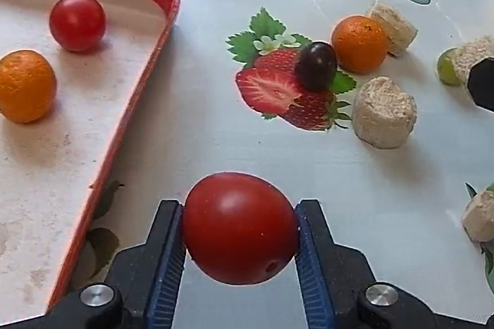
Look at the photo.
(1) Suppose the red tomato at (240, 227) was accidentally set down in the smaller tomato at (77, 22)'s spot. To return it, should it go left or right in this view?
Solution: Right
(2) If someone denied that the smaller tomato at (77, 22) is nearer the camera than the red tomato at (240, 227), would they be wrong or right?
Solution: Right
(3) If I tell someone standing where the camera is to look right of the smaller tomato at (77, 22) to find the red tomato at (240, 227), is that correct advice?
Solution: Yes
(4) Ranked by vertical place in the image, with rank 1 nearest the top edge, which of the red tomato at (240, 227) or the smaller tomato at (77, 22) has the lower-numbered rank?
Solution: The smaller tomato
